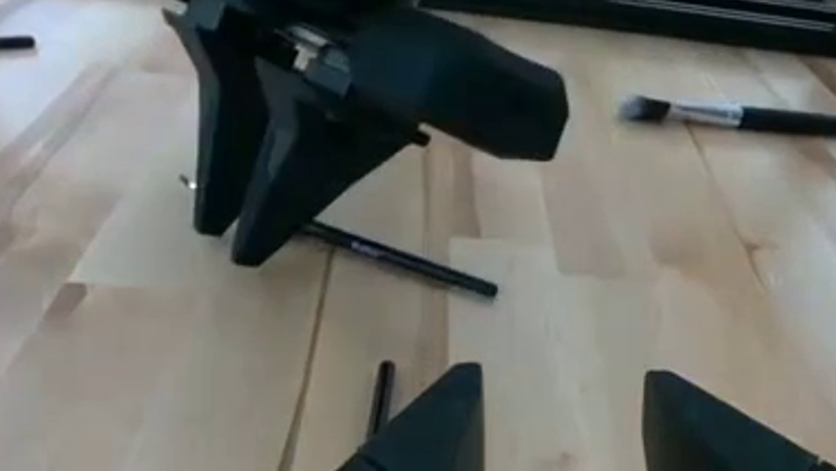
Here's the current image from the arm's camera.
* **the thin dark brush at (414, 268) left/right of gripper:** left
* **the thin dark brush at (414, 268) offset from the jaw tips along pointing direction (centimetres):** 16.1
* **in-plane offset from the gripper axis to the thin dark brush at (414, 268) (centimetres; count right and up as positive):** -4.6, -3.6
